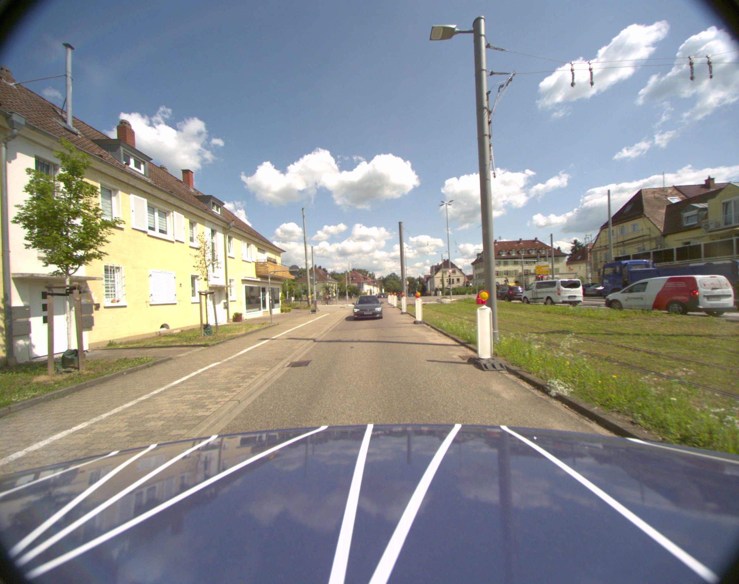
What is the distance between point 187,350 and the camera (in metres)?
8.25

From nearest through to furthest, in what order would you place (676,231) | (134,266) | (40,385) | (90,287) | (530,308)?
(40,385), (90,287), (134,266), (530,308), (676,231)

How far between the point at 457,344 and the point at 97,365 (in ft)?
32.1

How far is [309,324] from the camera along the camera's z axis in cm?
1493

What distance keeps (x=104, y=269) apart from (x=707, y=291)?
2323 cm

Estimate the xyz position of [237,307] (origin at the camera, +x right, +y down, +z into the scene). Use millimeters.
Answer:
(-9077, 878, 17692)

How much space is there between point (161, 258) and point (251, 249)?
8722 mm

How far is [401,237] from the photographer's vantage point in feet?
86.3

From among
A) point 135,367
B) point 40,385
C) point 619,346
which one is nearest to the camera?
point 40,385

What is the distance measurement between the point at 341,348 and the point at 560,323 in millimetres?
10522

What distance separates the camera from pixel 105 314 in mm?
8976

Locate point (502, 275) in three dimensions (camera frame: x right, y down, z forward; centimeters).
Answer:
(3847, -570, 7565)

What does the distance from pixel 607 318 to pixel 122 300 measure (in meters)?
20.0

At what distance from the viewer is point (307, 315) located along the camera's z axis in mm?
21408

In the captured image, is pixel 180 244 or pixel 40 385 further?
pixel 180 244

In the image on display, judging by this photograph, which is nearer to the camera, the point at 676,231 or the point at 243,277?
the point at 243,277

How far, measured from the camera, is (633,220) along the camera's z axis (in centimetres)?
3062

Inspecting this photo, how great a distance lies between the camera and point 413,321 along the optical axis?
14.3 metres

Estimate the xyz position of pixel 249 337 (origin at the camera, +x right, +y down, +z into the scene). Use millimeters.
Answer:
(-5083, 1781, 10869)

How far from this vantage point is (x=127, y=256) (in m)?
9.87

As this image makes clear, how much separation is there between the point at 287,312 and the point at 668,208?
143 feet

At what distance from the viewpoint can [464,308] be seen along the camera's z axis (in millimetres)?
22692
